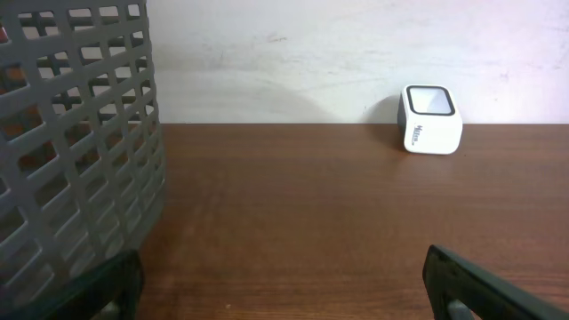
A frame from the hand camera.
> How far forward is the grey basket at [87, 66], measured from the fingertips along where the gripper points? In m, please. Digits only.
0.142
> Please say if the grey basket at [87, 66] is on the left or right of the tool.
left
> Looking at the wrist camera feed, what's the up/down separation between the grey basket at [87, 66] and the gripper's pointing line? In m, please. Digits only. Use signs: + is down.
-0.043
